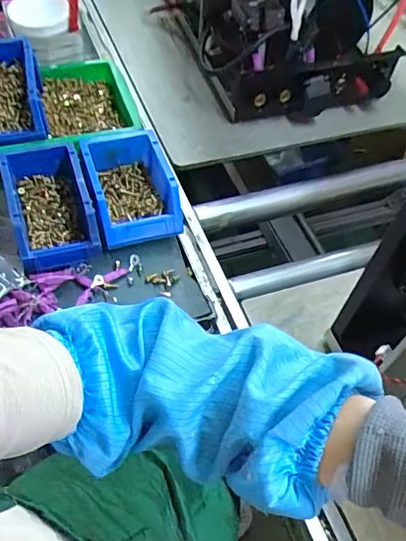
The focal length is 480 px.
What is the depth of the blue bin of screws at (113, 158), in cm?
65.7
